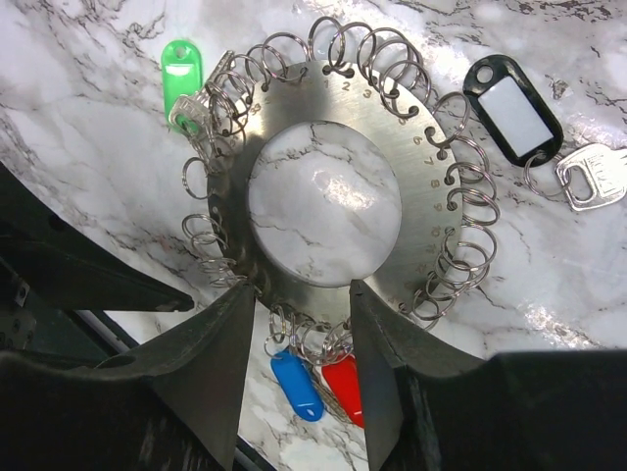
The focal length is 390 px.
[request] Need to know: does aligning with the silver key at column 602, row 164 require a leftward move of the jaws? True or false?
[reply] false
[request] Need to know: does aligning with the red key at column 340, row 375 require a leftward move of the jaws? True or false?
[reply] false
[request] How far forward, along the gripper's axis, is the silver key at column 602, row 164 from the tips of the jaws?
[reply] Approx. 34 mm.
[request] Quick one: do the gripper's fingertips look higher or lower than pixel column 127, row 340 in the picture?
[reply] Higher.
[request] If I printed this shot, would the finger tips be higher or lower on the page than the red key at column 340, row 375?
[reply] Higher.
